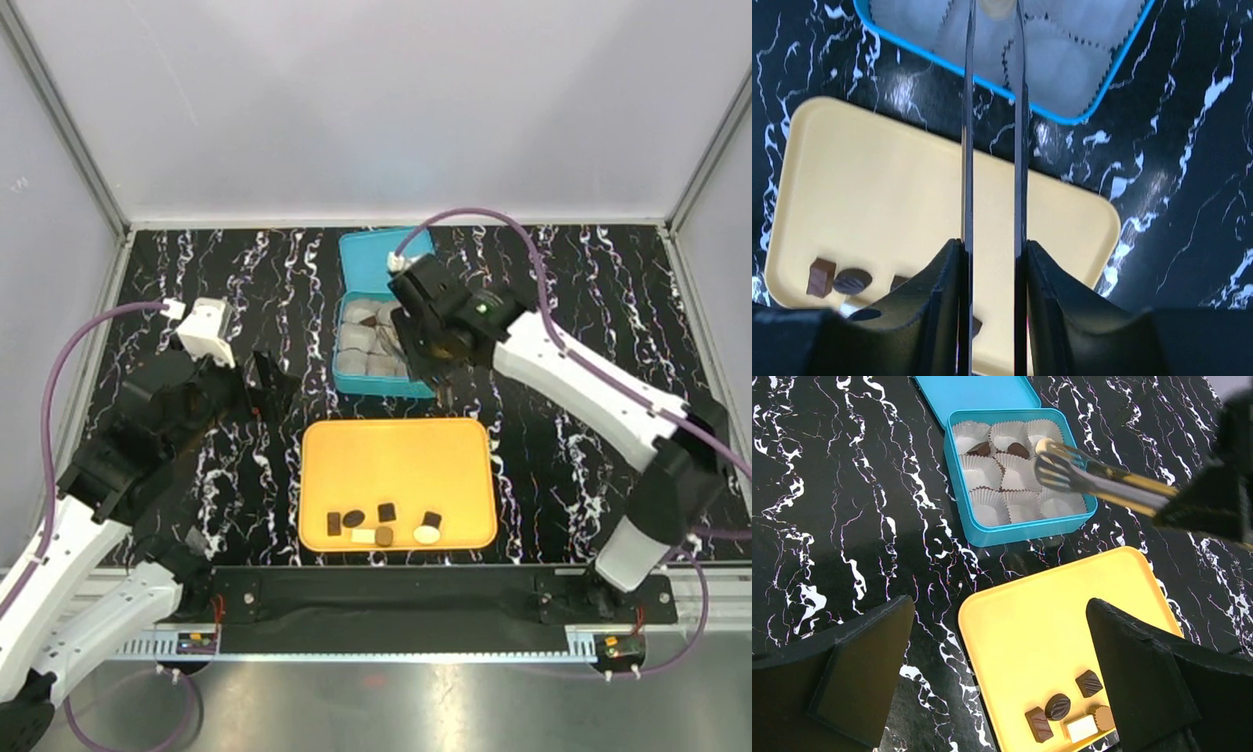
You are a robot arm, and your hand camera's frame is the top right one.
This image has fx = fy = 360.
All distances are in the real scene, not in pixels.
From the point at (x=883, y=271) to the point at (x=804, y=196) it is 0.10 m.
Going straight from the point at (x=910, y=275) to the point at (x=1056, y=319) covers 0.30 m.
From where the picture was taken, the point at (x=1056, y=319) is about 0.07 m away.
In camera coordinates, the point at (x=910, y=275) has a depth of 0.35 m.
The scene depth at the point at (x=958, y=331) is 0.12 m.
The scene depth at the point at (x=1124, y=292) is 0.35 m.
The camera's distance to the point at (x=791, y=248) comes out to 0.35 m.
